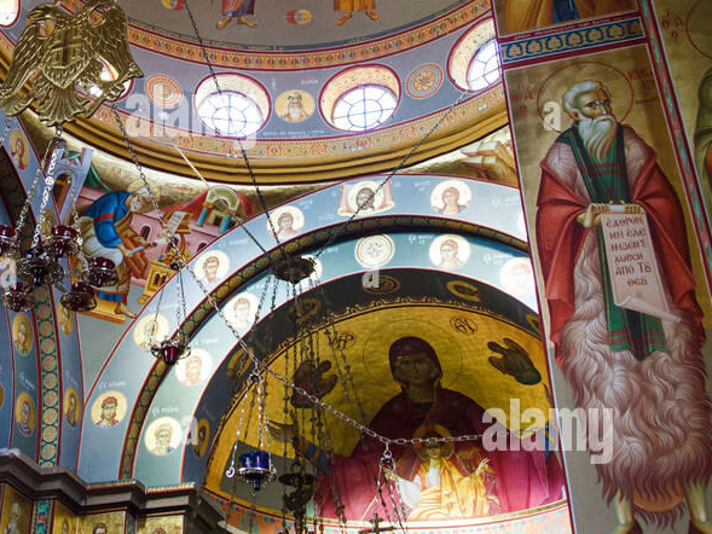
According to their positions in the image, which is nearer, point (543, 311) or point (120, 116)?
point (543, 311)

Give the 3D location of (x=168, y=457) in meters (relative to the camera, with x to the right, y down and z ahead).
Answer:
(-2.57, 2.60, 13.91)

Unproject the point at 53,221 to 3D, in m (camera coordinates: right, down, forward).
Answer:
(-4.02, -0.59, 13.13)

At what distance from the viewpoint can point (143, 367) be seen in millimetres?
14150

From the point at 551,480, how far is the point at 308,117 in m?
6.53

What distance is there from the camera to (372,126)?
14.9 metres

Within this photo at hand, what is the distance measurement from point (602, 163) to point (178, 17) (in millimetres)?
10835

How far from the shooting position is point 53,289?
13626 millimetres

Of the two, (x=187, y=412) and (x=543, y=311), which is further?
(x=187, y=412)

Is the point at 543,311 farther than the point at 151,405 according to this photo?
No

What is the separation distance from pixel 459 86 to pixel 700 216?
1014 centimetres

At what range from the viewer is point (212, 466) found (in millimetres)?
14924

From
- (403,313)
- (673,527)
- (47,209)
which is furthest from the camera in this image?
(403,313)

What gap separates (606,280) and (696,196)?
1.77 ft

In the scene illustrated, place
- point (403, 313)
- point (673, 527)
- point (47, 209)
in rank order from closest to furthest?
1. point (673, 527)
2. point (47, 209)
3. point (403, 313)

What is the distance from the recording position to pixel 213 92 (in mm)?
15036

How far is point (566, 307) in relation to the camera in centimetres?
484

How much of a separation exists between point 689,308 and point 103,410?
1061 centimetres

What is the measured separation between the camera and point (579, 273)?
4.90 m

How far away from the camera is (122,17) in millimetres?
8874

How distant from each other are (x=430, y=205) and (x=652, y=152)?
9.13 metres

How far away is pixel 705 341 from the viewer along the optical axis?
4605 mm

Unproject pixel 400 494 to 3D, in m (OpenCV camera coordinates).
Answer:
(0.66, 3.63, 17.03)
